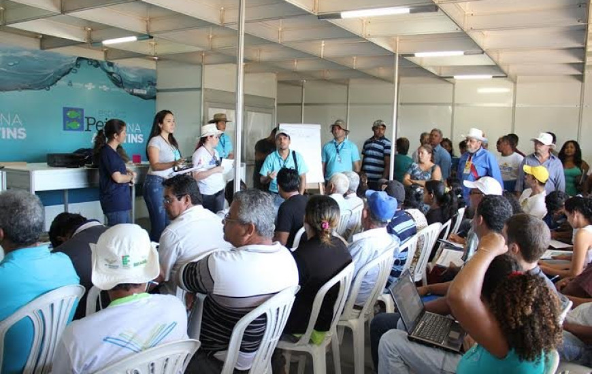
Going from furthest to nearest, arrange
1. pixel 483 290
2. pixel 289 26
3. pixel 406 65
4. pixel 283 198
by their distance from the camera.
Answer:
pixel 406 65 > pixel 289 26 > pixel 283 198 > pixel 483 290

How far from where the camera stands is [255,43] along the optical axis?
608cm

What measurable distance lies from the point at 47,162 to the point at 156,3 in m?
2.25

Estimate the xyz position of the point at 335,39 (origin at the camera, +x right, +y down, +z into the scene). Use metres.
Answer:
(0.47, -1.76, 5.71)

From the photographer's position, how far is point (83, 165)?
5.29 m

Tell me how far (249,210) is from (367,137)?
808cm

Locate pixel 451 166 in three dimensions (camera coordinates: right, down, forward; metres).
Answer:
(2.61, -0.35, 8.01)

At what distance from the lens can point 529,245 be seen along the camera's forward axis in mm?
2082

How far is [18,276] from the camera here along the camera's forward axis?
171cm

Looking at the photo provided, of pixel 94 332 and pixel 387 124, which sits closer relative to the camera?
pixel 94 332

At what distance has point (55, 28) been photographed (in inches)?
225

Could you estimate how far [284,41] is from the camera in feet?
19.0

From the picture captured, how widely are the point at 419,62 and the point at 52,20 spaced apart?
16.5 ft

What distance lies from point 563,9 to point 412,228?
117 inches

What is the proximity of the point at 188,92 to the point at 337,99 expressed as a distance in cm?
358

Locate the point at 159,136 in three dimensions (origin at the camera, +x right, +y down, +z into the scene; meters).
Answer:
(-1.26, -0.47, 4.42)

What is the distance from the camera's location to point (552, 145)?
5.64m

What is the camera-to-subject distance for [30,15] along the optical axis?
4957mm

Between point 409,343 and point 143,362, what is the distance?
117 cm

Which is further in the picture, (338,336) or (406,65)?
(406,65)

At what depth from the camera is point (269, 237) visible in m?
2.06

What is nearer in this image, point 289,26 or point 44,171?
point 44,171

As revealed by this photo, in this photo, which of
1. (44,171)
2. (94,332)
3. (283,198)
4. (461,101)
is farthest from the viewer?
(461,101)
